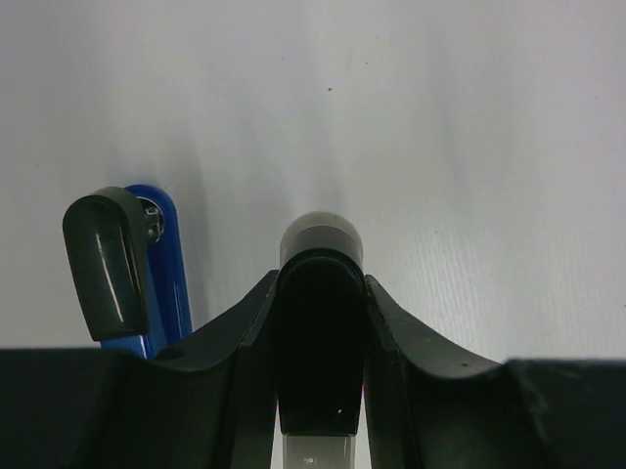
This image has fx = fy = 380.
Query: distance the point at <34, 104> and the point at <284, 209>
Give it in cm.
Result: Approximately 14.9 centimetres.
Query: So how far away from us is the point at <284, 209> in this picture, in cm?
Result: Approximately 22.3 centimetres.
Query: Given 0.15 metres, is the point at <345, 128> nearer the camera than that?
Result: No.
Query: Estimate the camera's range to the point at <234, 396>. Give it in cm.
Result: Approximately 7.1 centimetres.
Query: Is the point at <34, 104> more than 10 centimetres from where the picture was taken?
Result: Yes.
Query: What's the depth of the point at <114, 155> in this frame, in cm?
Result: Approximately 21.3 centimetres.
